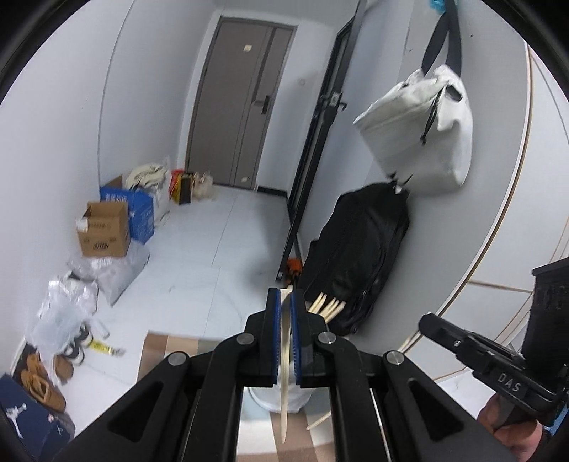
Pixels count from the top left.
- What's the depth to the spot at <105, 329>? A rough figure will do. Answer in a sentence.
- Measured from the camera, the spot at <105, 329> is 616 mm away.
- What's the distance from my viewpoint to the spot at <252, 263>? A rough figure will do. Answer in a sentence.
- Looking through the camera, the spot at <252, 263> is about 1326 mm away.
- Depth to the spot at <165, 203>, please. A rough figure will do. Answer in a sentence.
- From where the picture was taken, the spot at <165, 203> is about 1377 mm away.
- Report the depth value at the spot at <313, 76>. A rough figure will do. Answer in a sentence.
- From where the picture was taken, the spot at <313, 76> is about 1790 mm away.
